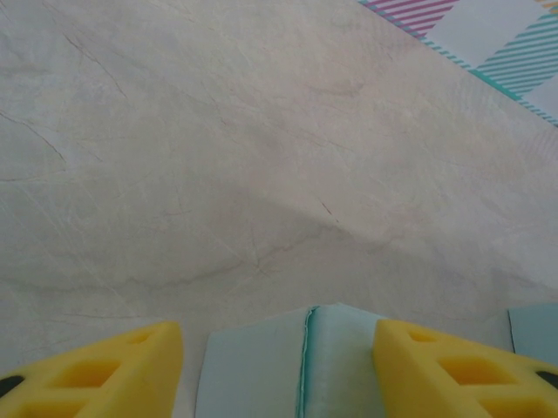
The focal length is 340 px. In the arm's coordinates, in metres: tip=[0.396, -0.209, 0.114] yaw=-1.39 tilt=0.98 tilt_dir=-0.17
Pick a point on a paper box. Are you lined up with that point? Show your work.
Paper box: at (257, 367)
Spot straight below the gripper: (189, 354)
Error right in the image ≈ 0.006 m
Error up in the image ≈ -0.007 m
Image right, in the arm's axes = (cos(yaw), sin(yaw)) = (cos(-1.39), sin(-1.39)) = (0.180, -0.984)
Image up, in the arm's axes = (-sin(yaw), cos(yaw)) = (0.984, 0.180)
Move = error right × image right + error up × image up = 0.006 × (0.180, -0.984) + (-0.007) × (0.984, 0.180) = (-0.006, -0.007) m
New position = tip + move = (0.396, -0.209) + (-0.006, -0.007) = (0.390, -0.216) m
Length of the move = √((-0.006)² + (-0.007)²) = 0.009 m
Lined up (within 0.02 m)? 0.009 < 0.02, so yes
